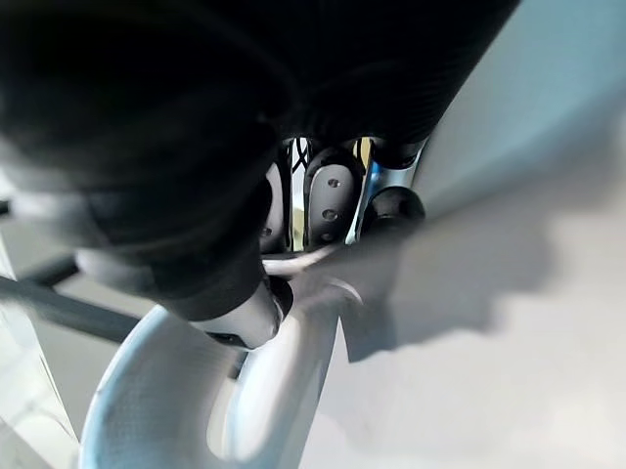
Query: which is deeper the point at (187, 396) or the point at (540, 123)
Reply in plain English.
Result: For the point at (187, 396) versus the point at (540, 123), the deeper object is the point at (540, 123).
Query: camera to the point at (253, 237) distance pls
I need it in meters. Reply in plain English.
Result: The distance from the camera to the point at (253, 237) comes out to 0.069 m.
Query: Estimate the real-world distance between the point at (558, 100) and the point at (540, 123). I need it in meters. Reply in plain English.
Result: The vector from the point at (558, 100) to the point at (540, 123) has a length of 0.014 m.
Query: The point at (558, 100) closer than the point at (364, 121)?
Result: nope
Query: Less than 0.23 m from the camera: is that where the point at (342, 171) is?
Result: yep
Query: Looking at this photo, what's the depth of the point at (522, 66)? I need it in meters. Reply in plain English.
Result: The point at (522, 66) sits 0.162 m from the camera.
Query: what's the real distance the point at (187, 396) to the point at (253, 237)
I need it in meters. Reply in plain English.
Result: The point at (187, 396) and the point at (253, 237) sit about 0.088 m from each other.
